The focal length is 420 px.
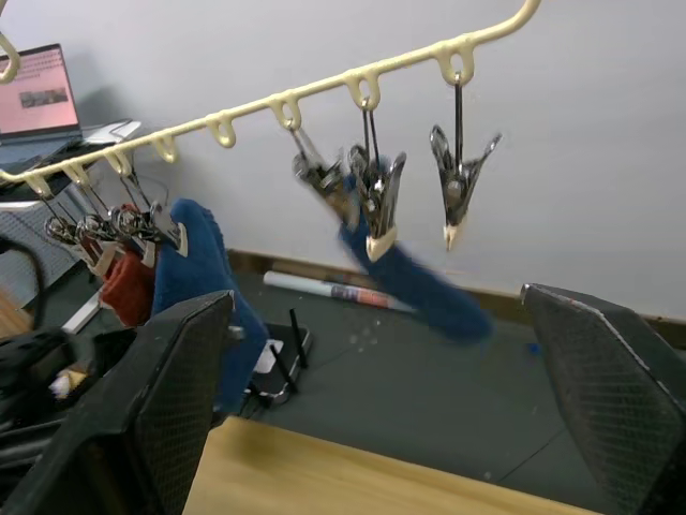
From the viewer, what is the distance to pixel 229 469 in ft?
1.16

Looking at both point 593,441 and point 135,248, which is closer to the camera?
point 593,441

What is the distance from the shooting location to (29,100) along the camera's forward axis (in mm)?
1137

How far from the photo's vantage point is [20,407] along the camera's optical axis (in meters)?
0.17

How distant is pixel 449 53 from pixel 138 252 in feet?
0.70

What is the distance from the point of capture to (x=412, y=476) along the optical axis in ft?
1.06

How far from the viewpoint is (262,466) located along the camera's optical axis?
1.154ft

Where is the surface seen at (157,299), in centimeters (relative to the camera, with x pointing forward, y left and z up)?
(25.3, 11.3, -2.8)

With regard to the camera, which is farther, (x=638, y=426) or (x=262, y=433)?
(x=262, y=433)

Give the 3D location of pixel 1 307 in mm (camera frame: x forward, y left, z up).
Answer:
(469, 387, -62)

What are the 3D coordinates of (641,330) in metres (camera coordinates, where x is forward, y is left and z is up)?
(0.072, -0.052, -0.014)

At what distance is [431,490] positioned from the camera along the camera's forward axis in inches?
12.33

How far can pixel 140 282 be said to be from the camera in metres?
0.27

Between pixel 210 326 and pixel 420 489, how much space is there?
29.2cm

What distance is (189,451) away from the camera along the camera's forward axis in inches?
2.96

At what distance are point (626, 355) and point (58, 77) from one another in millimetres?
1399

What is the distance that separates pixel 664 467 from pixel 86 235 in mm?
297

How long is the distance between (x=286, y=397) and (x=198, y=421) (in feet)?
3.55

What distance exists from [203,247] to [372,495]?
0.23 meters

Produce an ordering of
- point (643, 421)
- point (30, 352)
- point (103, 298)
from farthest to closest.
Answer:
1. point (103, 298)
2. point (30, 352)
3. point (643, 421)

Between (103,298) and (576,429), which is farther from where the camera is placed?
(103,298)

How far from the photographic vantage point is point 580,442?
0.08m

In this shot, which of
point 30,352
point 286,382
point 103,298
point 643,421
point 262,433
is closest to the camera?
point 643,421
